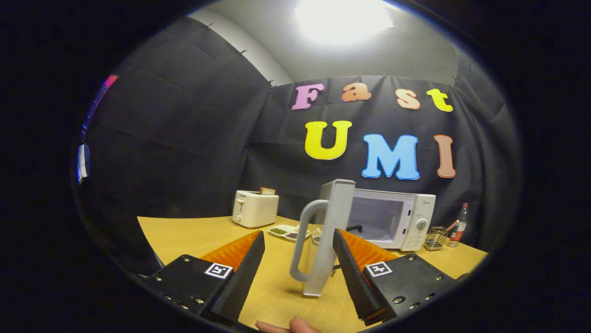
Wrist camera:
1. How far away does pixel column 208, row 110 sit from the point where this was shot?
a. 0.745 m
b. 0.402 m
a.
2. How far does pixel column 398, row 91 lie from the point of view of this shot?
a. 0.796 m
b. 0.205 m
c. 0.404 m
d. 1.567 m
a.
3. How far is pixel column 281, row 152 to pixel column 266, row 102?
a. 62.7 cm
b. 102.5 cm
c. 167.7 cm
a.
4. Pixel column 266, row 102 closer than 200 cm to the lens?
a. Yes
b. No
a.
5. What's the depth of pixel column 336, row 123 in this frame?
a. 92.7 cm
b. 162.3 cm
a.
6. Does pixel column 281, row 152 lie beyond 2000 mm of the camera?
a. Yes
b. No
b.
